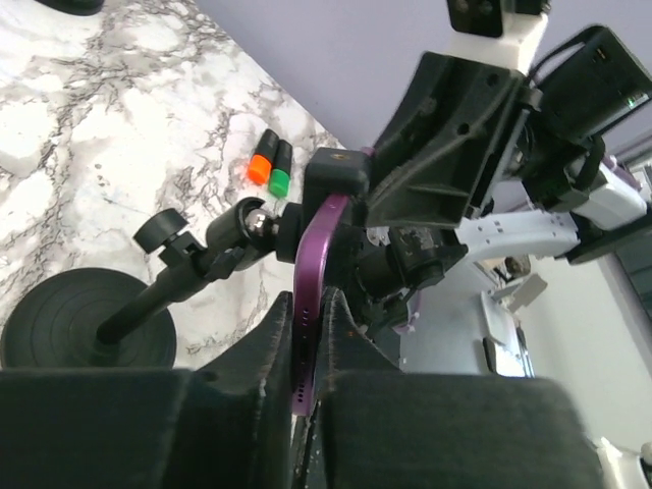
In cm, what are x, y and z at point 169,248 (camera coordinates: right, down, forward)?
(-9.5, -0.1, 23.6)

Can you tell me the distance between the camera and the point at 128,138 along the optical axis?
0.395 meters

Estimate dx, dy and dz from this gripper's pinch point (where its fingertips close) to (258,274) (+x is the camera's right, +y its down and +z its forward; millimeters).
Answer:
(-71, 9, 288)

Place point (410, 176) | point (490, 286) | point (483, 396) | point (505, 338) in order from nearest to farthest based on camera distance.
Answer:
point (483, 396) < point (410, 176) < point (505, 338) < point (490, 286)

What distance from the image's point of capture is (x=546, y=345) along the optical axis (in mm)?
2247

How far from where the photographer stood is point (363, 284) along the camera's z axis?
53.5 cm

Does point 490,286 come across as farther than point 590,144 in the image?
Yes

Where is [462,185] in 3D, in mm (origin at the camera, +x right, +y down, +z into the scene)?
(83, -40, 251)

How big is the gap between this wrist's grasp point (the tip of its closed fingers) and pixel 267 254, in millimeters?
112

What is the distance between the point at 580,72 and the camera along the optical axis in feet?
0.883

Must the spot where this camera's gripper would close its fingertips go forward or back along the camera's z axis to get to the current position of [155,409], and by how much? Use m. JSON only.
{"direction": "back", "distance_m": 0.113}

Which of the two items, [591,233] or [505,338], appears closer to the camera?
[591,233]

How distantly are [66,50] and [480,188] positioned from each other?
0.410 metres

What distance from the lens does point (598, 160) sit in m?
0.337

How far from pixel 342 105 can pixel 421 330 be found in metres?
0.409

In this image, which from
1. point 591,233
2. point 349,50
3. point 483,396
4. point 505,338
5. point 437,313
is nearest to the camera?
point 483,396

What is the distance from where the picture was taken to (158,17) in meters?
0.513

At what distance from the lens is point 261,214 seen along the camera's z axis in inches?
9.83

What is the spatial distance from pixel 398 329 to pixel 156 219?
1.378 ft

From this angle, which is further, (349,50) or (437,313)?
(437,313)

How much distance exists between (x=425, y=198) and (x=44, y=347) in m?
0.263

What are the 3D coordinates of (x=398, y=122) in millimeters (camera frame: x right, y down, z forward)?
(46, -84, 264)

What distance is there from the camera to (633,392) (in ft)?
6.130

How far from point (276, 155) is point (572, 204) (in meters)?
0.359

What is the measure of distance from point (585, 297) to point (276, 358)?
2.632 metres

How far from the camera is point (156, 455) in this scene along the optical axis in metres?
0.036

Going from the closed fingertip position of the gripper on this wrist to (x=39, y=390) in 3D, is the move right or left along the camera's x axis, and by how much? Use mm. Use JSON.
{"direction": "left", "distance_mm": 17}
